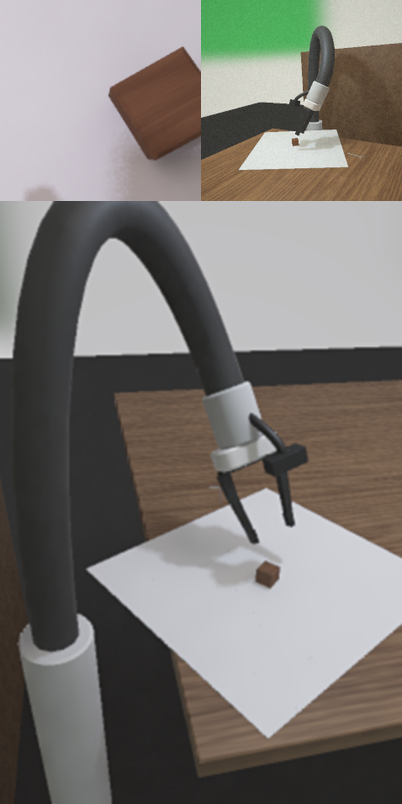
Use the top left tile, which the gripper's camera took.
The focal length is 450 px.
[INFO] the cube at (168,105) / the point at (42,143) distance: 2.0 inches
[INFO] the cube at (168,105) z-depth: 5.9 inches
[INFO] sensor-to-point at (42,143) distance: 6.9 inches
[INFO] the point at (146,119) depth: 5.9 inches
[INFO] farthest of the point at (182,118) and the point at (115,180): The point at (115,180)
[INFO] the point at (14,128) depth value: 6.9 inches
